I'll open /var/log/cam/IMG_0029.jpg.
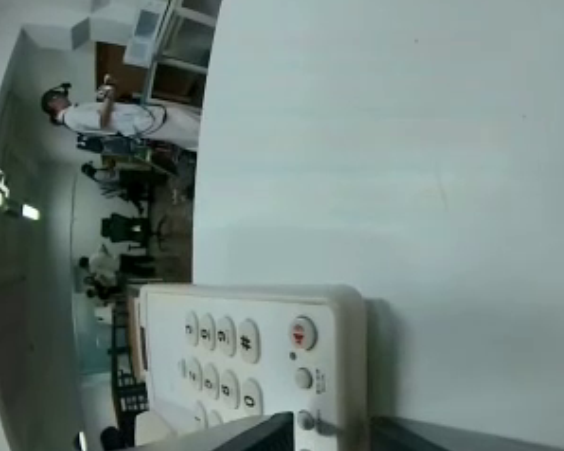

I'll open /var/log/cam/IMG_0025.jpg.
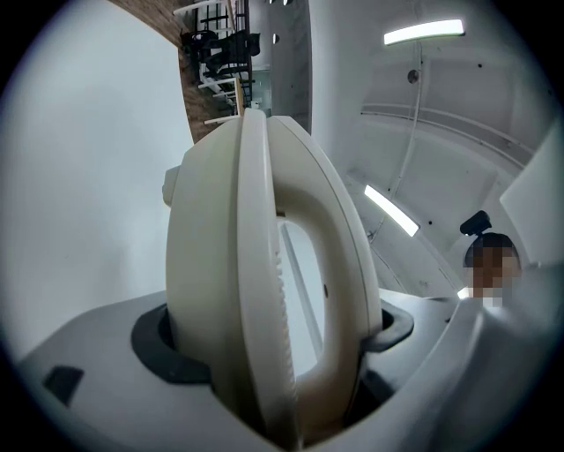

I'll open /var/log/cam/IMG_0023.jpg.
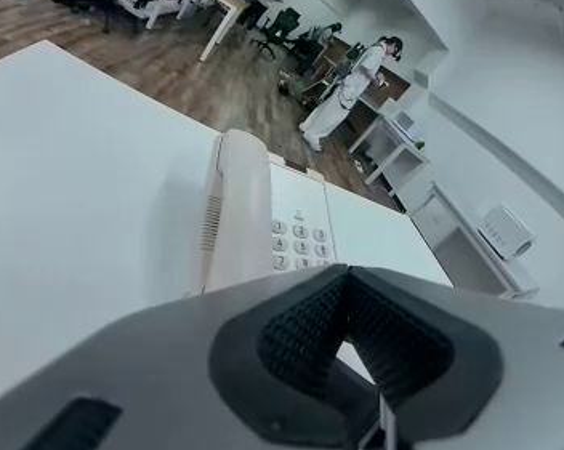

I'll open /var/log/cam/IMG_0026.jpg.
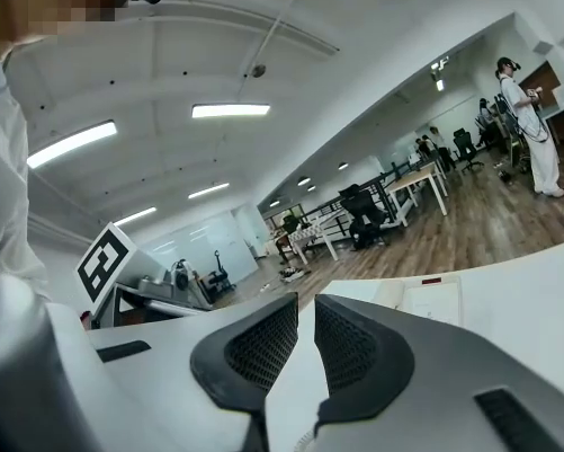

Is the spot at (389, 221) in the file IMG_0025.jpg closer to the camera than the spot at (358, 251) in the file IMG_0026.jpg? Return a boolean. true
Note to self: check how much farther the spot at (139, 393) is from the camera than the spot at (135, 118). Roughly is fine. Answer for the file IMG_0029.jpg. 1 foot
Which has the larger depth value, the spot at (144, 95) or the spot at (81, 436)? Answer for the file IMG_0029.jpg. the spot at (81, 436)
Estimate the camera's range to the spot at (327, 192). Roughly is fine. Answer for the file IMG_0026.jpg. 18 feet
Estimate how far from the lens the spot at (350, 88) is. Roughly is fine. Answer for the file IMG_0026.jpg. 7 feet
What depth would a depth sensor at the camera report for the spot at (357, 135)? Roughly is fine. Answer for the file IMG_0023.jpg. 13 feet
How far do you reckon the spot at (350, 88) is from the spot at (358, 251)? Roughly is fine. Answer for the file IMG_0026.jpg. 9 feet
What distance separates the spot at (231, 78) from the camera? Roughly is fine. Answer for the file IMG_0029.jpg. 1 foot
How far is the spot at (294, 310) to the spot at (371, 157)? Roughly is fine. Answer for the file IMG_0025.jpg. 11 feet
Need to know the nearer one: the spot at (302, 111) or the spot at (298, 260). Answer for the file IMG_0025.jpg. the spot at (298, 260)
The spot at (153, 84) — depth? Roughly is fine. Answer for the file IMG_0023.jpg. 5 feet
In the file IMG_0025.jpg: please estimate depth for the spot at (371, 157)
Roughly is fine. 8 feet
